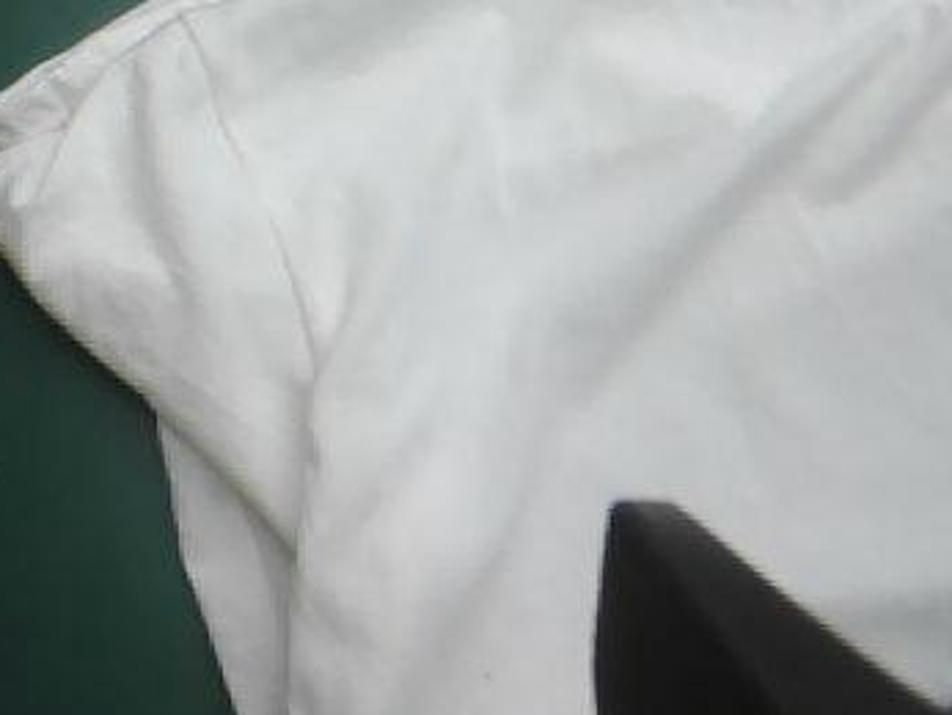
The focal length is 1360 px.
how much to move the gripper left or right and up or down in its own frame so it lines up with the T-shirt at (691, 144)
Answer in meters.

0.128 m to the right; 0.049 m down.

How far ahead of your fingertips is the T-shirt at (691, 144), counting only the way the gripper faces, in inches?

11.9 in.

